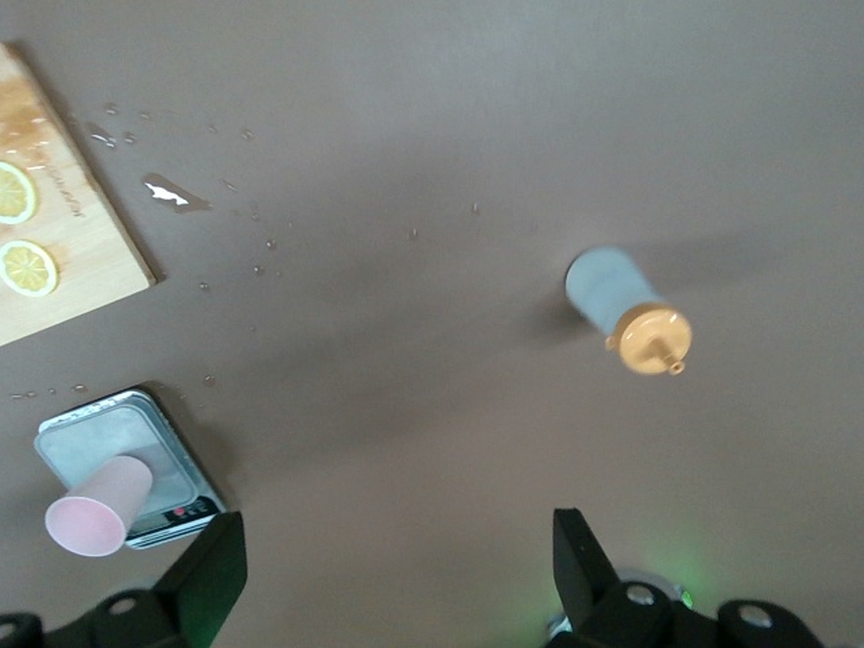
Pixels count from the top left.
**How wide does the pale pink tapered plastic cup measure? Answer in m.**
approximately 0.069 meters

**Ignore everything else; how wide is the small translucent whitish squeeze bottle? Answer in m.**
approximately 0.055 meters

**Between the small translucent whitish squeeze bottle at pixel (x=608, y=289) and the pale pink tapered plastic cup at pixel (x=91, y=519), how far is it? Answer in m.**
approximately 0.544 meters

